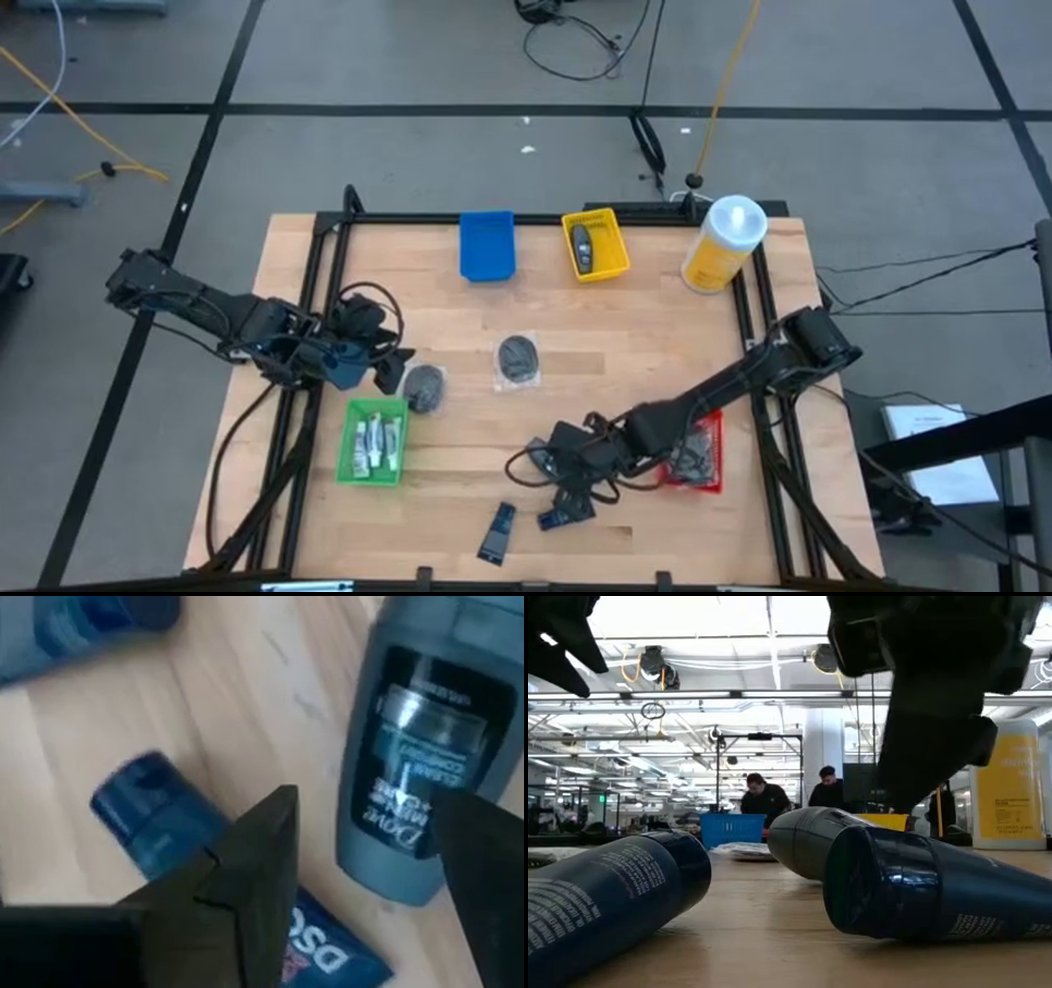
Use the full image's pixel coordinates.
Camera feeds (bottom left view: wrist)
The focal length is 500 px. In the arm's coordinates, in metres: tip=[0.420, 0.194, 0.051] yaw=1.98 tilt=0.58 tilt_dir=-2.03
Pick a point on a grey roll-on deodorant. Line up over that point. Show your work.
Grey roll-on deodorant: pixel (454, 685)
Where the gripper would land: (387, 798)
Error right in the picture: about 0.017 m
Error up in the picture: about 0.027 m
Picture right, in the arm's axes = (cos(yaw), sin(yaw)) = (cos(1.98), sin(1.98)) = (-0.398, 0.917)
Picture up, in the arm's axes = (-sin(yaw), cos(yaw)) = (-0.917, -0.398)
Move = error right * picture right + error up * picture up = 0.017 * (-0.398, 0.917) + 0.027 * (-0.917, -0.398) = (-0.032, 0.005) m
Target = tip + move = (0.420, 0.194) + (-0.032, 0.005) = (0.388, 0.199) m
Length of the move = sqrt((-0.032)^2 + 0.005^2) = 0.032 m
Already lined up (within 0.02 m)? 0.032 >= 0.02, so no
